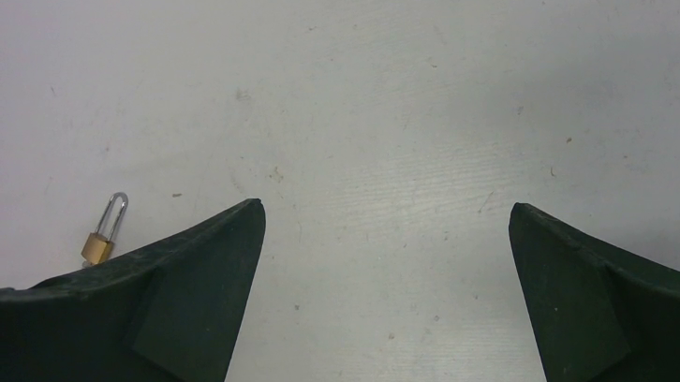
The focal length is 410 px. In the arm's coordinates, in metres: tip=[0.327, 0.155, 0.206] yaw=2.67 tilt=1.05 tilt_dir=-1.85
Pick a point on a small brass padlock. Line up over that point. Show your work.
Small brass padlock: pixel (97, 248)
Spot straight below the gripper: (465, 214)
Offset right in the picture ≈ -0.404 m
Offset up in the picture ≈ -0.036 m
Picture right, in the arm's axes = (cos(yaw), sin(yaw)) = (cos(2.67), sin(2.67)) = (-0.891, 0.454)
Picture up, in the arm's axes = (-sin(yaw), cos(yaw)) = (-0.454, -0.891)
Move = offset right × picture right + offset up × picture up = -0.404 × (-0.891, 0.454) + (-0.036) × (-0.454, -0.891) = (0.376, -0.151) m
New position = tip + move = (0.327, 0.155) + (0.376, -0.151) = (0.703, 0.004) m
Distance to move = √(0.376² + (-0.151)²) = 0.405 m
Already lined up (within 0.02 m)? 0.405 ≥ 0.02, so no
